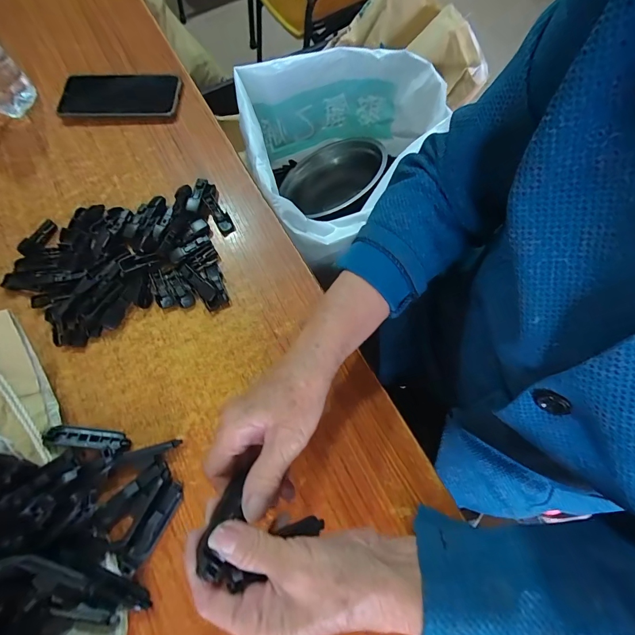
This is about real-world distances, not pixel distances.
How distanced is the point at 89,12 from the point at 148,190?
357 millimetres

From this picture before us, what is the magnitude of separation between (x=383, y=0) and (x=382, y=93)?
1.416 feet

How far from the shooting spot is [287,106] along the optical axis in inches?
22.04

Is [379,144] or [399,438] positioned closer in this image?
[399,438]

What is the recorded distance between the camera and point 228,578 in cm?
21.7

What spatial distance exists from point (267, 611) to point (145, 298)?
0.309 metres

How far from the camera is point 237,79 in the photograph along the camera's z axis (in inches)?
19.17

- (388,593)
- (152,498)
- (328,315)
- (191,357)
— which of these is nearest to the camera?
(388,593)

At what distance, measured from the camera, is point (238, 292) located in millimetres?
389

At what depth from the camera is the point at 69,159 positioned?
0.457 meters

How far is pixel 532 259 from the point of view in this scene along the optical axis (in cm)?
20.5

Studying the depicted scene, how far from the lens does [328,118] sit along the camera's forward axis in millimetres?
617

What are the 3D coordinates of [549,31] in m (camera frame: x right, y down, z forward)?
(0.139, -0.171, 0.206)

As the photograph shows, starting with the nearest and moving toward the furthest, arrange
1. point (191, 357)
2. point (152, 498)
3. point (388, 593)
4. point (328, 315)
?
point (388, 593) < point (328, 315) < point (152, 498) < point (191, 357)

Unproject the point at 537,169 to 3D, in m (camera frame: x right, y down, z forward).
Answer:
(0.119, -0.080, 0.186)

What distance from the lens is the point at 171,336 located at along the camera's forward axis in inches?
14.73

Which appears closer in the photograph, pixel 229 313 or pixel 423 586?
pixel 423 586

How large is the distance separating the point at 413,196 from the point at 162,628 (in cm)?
42.3

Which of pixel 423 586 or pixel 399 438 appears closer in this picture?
pixel 423 586

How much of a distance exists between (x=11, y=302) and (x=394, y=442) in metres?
0.453

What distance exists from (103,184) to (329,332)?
38.5 centimetres

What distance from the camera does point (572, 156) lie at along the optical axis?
0.178 meters

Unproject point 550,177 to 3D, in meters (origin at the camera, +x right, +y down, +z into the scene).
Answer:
(0.127, -0.076, 0.186)
